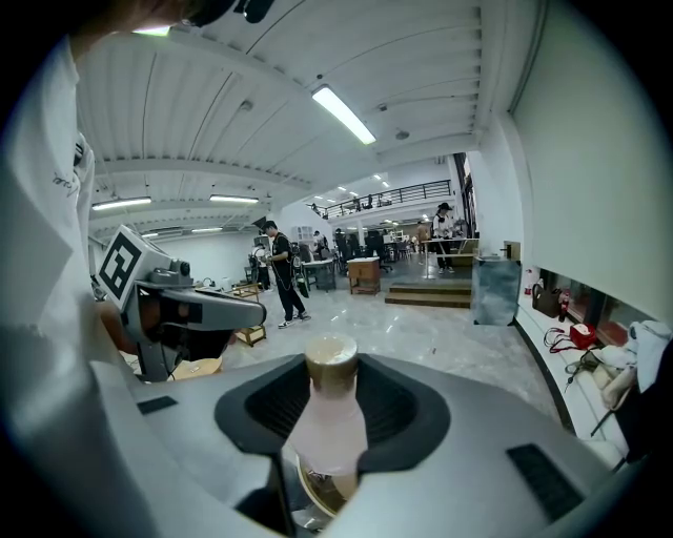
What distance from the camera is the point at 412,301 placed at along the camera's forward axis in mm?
2450

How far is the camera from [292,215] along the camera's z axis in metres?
4.828

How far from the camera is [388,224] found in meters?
5.054

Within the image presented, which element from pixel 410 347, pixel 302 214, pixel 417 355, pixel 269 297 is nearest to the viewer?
pixel 417 355

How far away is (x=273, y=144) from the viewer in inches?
77.67

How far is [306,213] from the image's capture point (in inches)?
199.69

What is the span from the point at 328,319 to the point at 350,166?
3106 mm

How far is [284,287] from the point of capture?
7.324 ft

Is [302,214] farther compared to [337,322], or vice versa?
[302,214]

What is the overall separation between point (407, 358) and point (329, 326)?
3.799 feet

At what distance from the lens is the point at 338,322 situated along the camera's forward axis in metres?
2.269

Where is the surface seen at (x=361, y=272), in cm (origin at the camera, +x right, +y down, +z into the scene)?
(47.7, -3.3, 318.8)

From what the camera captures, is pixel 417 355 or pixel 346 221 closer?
pixel 417 355

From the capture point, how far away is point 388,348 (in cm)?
152.6

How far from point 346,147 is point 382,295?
2869 mm

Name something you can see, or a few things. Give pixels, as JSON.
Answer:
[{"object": "gold cap", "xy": [331, 356]}]

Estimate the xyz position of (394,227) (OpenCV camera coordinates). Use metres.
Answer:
(1.917, -1.572, 5.043)

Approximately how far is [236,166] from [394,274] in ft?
13.078
